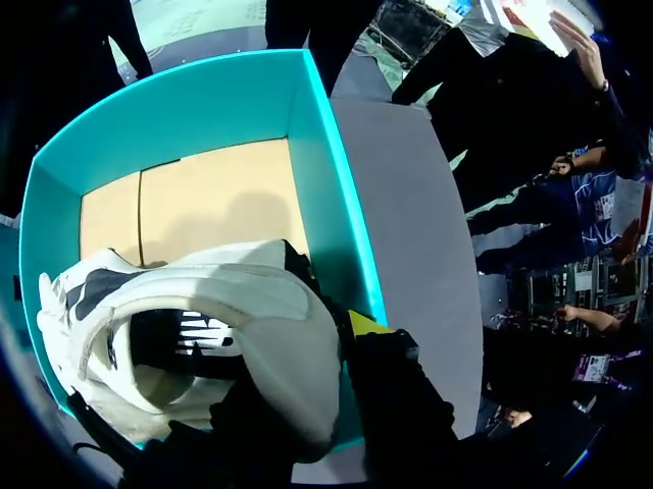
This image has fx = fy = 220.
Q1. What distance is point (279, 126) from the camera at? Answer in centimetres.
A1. about 22.8 cm

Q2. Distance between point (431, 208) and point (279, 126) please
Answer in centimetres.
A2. about 24.6 cm

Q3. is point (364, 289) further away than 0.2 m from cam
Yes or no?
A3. no

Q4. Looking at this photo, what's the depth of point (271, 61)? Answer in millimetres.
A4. about 132 mm

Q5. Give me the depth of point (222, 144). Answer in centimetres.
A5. about 22.4 cm

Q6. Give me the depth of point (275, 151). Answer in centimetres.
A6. about 24.9 cm

